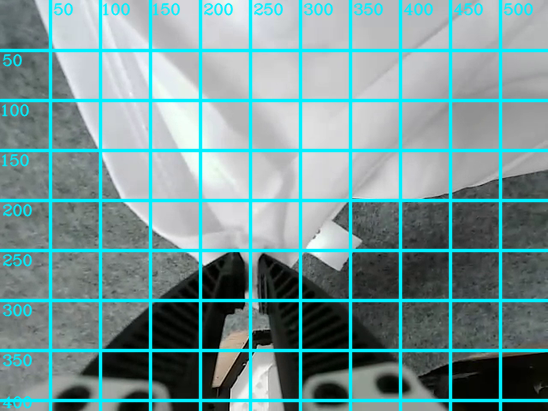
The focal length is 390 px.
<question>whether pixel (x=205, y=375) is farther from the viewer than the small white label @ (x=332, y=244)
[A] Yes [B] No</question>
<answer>[B] No</answer>
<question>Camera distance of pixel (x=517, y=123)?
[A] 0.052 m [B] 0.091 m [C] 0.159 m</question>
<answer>[C] 0.159 m</answer>
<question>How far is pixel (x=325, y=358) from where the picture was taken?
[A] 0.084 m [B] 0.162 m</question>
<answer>[A] 0.084 m</answer>
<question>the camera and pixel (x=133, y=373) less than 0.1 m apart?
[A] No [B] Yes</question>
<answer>[B] Yes</answer>
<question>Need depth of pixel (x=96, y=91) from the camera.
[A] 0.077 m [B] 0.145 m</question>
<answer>[B] 0.145 m</answer>
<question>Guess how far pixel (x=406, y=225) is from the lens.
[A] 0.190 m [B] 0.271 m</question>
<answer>[A] 0.190 m</answer>
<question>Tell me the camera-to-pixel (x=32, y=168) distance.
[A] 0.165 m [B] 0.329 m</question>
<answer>[A] 0.165 m</answer>
